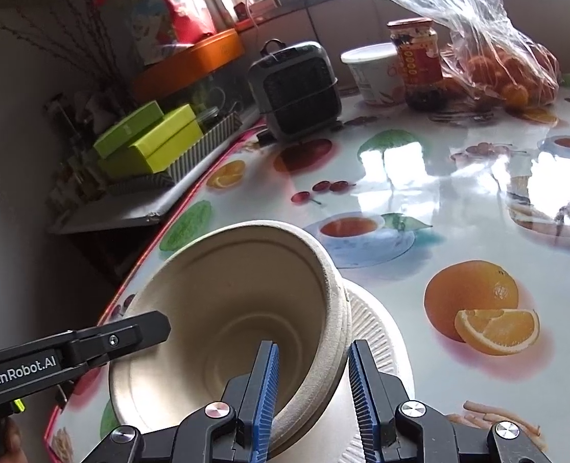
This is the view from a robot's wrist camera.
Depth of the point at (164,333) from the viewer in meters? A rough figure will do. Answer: approximately 0.16 meters
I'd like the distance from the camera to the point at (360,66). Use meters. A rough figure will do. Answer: approximately 0.42 meters
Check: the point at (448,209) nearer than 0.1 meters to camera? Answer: no
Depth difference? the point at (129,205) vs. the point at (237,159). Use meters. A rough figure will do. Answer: approximately 0.11 meters
